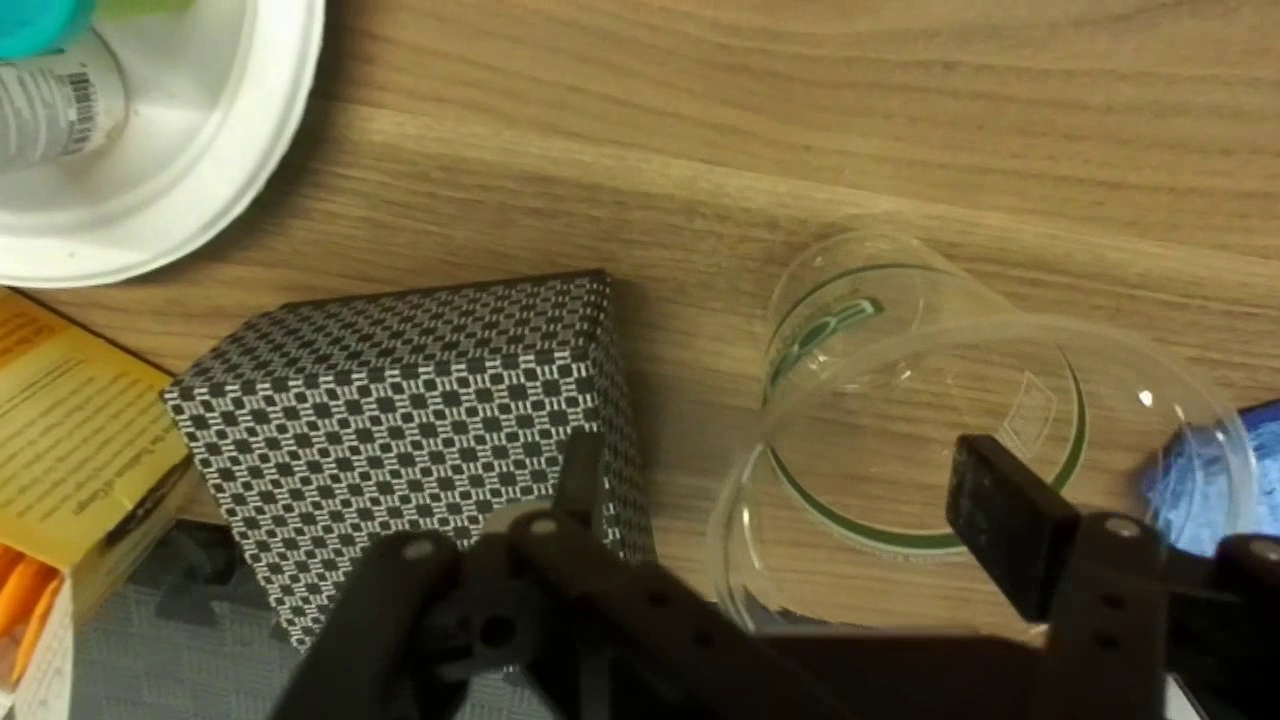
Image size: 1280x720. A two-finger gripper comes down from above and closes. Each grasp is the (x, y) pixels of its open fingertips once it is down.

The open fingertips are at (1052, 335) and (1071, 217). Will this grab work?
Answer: No

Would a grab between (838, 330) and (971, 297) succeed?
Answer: No

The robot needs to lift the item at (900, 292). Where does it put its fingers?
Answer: [[902, 370], [905, 253]]

